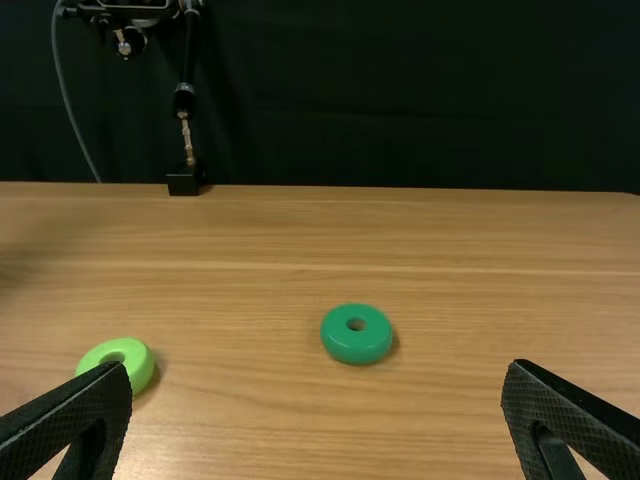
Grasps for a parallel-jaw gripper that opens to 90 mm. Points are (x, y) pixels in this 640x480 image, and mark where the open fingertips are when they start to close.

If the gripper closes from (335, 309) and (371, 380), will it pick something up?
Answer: Yes

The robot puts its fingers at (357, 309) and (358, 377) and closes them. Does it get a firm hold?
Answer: Yes

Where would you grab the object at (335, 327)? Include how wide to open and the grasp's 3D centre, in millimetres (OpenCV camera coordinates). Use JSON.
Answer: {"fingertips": [[308, 335], [403, 344]], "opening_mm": 79, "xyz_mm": [35, 82, 322]}

